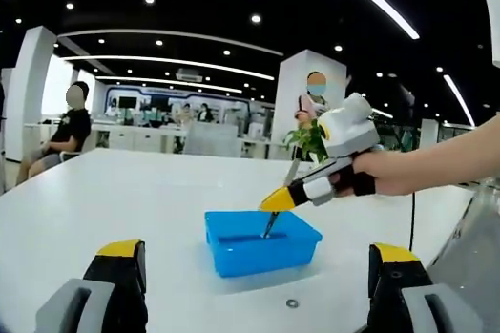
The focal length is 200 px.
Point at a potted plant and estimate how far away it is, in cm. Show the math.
Location: (306, 137)
Opposite edges: (298, 128), (314, 161)
Apparent span = √((314 - 298)² + (161 - 128)²) = 37 px
Physical span ≈ 16.4 cm
Distance from the camera = focal length × physical span / apparent span = 200 × 16.4 / 37 = 88.6 cm
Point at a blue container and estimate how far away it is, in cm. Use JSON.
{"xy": [234, 233], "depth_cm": 34.6}
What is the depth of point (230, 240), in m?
0.330
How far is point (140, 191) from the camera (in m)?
0.480
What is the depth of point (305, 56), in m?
3.193
